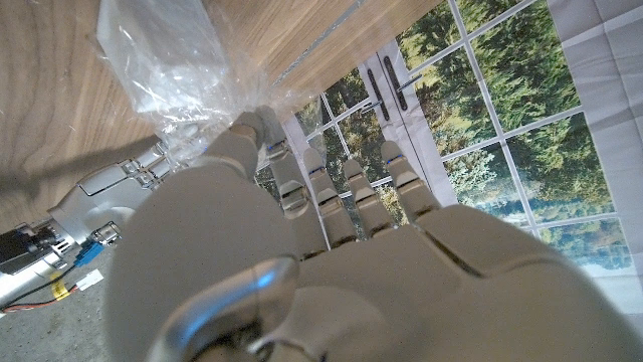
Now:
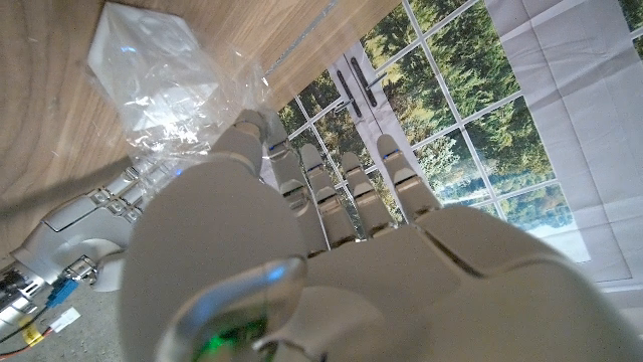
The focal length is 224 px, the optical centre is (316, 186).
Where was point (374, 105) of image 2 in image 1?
[404, 108]
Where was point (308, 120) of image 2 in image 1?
[333, 118]
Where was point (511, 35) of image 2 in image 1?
[576, 41]
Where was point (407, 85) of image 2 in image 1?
[443, 90]
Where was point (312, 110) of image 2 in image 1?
[338, 108]
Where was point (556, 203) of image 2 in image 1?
[611, 241]
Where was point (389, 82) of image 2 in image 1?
[423, 86]
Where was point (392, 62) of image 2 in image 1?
[429, 64]
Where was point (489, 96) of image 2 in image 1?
[540, 109]
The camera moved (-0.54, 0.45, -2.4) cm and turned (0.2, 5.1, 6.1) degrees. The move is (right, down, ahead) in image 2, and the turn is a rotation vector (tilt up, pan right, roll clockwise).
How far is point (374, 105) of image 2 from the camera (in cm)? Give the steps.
Match in image 1: (404, 108)
Lens distortion: small, but non-square pixels can throw off triangulation
Depth ≈ 57.7 cm
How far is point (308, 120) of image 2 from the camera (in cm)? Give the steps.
Match in image 1: (333, 118)
Lens distortion: small
Without the rotation = (333, 118) rotated by (-0.2, -5.1, -6.1) degrees = (306, 119)
Disparity in x = 306 - 308 = -2 px, too small to triangulate
Depth ≈ 66.5 cm
